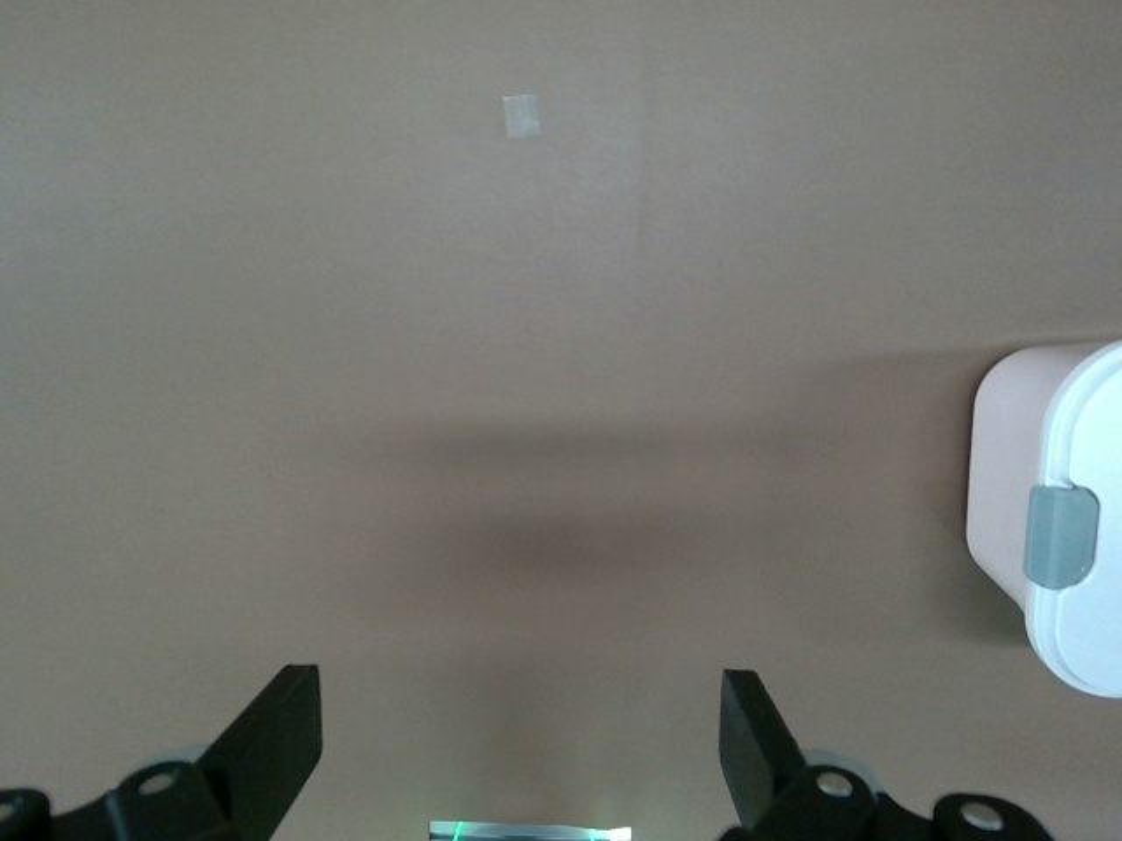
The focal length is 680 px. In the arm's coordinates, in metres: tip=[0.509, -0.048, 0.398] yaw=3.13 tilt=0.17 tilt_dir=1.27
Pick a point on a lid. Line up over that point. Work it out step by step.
Lid: at (1073, 547)
Spot straight below the gripper: (575, 388)
Offset right in the image: about 0.310 m
Offset up in the image: about -0.077 m
Image right, in the arm's axes = (cos(yaw), sin(yaw)) = (cos(3.13), sin(3.13)) = (-1.000, 0.012)
Image up, in the arm's axes = (-sin(yaw), cos(yaw)) = (-0.012, -1.000)
Move = offset right * image right + offset up * image up = 0.310 * (-1.000, 0.012) + (-0.077) * (-0.012, -1.000) = (-0.309, 0.081) m
Goal = tip + move = (0.509, -0.048) + (-0.309, 0.081) = (0.200, 0.033) m
Distance to move = sqrt((-0.309)^2 + 0.081^2) = 0.319 m
Lined up before moving (within 0.02 m)? 0.319 >= 0.02, so no
